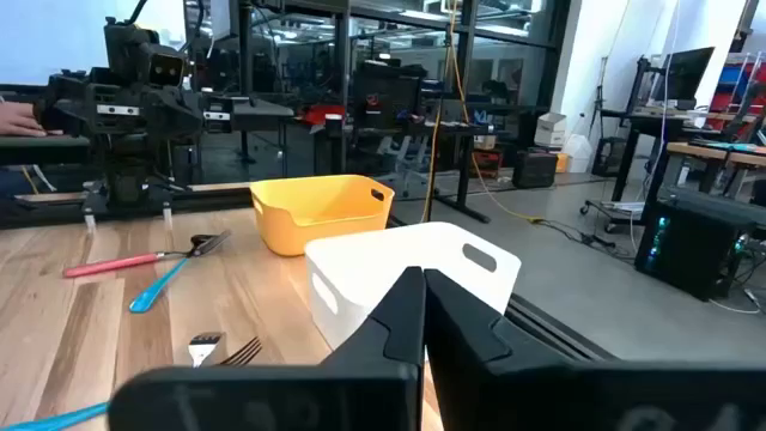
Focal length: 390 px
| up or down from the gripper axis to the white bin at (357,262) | Down. |
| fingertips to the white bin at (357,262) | 326 mm. |
